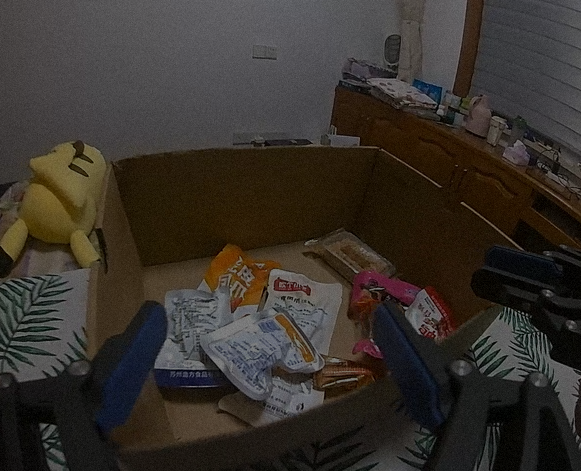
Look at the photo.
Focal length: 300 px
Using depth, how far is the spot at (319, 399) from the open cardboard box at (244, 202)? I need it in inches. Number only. 8.1
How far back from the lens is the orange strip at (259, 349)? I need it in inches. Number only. 8.1
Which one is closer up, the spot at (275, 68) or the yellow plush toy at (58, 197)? yellow plush toy at (58, 197)
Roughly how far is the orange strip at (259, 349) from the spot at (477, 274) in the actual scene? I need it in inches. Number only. 6.0
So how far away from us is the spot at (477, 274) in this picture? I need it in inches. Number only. 5.9
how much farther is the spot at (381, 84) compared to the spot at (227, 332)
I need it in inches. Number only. 56.2
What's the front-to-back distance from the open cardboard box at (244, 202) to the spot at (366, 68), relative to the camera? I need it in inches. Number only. 57.4
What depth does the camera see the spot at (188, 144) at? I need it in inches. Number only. 72.6
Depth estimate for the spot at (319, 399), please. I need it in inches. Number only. 8.1
